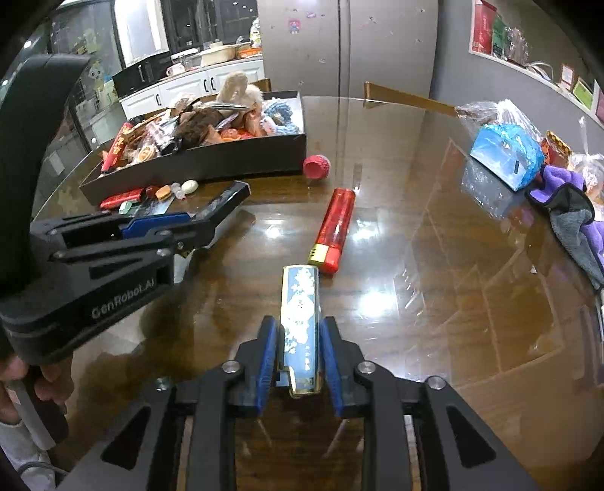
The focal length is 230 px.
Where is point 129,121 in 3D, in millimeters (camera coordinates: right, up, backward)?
(-508, 421, -463)

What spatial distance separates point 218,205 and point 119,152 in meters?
0.20

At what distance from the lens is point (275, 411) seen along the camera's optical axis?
10.8 centimetres

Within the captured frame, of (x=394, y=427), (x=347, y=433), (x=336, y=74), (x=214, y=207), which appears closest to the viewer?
(x=394, y=427)

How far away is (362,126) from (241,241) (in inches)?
10.52

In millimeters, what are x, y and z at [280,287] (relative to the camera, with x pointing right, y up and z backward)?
(-12, -18, -153)

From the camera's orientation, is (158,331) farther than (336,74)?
No

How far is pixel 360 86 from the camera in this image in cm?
92.3

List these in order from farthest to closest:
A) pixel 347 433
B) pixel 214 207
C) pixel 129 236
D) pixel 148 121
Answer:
pixel 148 121, pixel 214 207, pixel 129 236, pixel 347 433

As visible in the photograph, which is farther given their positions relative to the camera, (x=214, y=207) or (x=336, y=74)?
(x=336, y=74)

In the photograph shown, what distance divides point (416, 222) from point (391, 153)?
4.83 inches

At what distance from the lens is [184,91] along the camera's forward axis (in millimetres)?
1241

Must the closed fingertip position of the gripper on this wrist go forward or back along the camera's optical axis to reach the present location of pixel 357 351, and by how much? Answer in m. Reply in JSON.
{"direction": "back", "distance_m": 0.040}

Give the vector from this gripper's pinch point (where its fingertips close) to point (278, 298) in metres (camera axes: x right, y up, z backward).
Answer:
(-0.014, 0.012, -0.019)

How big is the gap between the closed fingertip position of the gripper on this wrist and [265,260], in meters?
0.06

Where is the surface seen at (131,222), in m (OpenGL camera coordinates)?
(-0.109, 0.025, -0.122)

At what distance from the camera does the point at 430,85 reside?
2.876 feet

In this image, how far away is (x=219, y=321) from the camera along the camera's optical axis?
14.1 centimetres

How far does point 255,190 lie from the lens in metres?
0.21

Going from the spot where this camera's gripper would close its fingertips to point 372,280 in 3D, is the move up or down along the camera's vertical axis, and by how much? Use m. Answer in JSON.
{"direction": "up", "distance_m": 0.023}

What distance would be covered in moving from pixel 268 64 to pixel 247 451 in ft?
4.43

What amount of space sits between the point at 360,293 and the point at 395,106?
1.486 ft

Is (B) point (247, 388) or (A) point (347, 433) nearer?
(B) point (247, 388)

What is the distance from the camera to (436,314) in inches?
5.25

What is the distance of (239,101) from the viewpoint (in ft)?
0.89

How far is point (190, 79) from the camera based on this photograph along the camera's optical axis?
116.9cm

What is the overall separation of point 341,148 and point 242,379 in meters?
0.27
